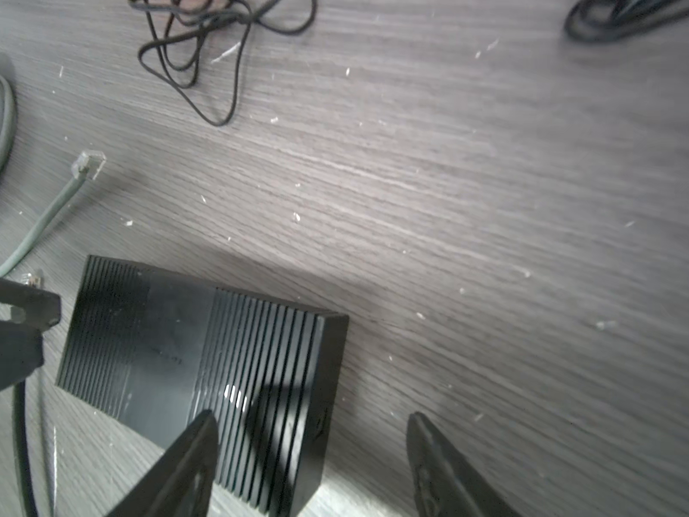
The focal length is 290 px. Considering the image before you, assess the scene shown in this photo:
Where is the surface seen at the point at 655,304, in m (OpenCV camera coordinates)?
(0.093, 0.013, 0.099)

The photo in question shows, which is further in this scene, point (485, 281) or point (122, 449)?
point (122, 449)

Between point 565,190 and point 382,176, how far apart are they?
0.064m

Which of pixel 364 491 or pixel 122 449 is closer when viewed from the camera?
pixel 364 491

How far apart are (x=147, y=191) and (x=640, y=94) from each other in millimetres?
232

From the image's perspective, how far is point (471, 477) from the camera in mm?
69

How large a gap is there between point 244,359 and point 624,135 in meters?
0.149

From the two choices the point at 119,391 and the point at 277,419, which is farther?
the point at 119,391

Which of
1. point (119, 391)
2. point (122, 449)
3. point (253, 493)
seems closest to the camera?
point (253, 493)

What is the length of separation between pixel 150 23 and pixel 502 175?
251 mm

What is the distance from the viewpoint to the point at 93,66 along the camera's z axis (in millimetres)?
213

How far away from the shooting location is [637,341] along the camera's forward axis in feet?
0.323

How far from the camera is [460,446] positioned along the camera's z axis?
0.106 m

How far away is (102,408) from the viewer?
0.120 m

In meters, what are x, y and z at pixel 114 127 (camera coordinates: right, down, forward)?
(-0.167, -0.089, 0.193)

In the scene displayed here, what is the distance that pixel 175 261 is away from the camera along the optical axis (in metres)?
0.156

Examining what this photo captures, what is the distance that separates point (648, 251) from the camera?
0.333 feet

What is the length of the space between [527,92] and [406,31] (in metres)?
0.059

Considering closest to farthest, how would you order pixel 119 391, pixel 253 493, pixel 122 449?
pixel 253 493 → pixel 119 391 → pixel 122 449

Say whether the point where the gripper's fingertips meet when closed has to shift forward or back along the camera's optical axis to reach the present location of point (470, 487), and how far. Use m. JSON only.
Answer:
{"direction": "back", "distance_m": 0.027}

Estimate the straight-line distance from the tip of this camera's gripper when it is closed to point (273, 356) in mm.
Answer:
24

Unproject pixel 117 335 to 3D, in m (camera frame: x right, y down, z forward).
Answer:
(-0.107, 0.034, 0.124)

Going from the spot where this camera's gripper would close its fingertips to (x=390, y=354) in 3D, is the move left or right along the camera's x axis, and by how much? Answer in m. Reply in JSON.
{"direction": "right", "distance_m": 0.029}

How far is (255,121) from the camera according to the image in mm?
155

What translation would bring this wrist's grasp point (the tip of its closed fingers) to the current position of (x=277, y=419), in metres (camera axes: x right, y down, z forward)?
(-0.011, 0.000, 0.004)

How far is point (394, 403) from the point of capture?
0.114 metres

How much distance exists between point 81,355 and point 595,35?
9.84 inches
